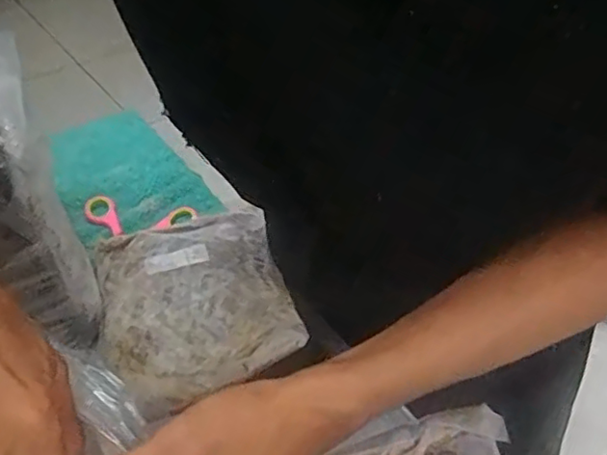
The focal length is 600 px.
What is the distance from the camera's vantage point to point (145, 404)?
47.5 centimetres

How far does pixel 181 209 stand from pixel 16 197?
239mm

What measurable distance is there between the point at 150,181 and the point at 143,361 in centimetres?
24.9

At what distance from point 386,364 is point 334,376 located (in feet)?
0.092

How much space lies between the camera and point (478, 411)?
44.4cm

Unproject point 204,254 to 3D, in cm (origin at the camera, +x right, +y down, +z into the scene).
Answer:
(-9.3, 2.6, 56.9)

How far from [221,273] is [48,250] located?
0.156 meters

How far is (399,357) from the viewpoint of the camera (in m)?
0.314

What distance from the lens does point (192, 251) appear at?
0.575 metres

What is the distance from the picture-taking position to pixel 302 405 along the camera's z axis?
0.965 feet

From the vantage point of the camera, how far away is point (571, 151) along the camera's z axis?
0.393 meters

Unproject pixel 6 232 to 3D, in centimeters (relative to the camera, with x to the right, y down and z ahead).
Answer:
(-19.7, 0.4, 40.0)

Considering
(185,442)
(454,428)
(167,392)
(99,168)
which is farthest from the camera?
(99,168)

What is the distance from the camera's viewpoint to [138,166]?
695mm

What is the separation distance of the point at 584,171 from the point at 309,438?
24.1cm

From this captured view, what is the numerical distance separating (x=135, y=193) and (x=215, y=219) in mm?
107

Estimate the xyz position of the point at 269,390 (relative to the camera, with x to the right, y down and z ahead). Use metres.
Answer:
(-0.017, 0.080, 0.294)

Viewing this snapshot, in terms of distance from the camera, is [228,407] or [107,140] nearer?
[228,407]

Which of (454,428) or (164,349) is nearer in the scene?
(454,428)

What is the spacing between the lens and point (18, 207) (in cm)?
41.1

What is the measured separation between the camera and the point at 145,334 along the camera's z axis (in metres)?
0.506

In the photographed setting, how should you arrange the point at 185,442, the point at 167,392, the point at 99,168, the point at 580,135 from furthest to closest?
the point at 99,168, the point at 167,392, the point at 580,135, the point at 185,442

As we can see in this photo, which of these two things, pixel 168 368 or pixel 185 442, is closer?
pixel 185 442
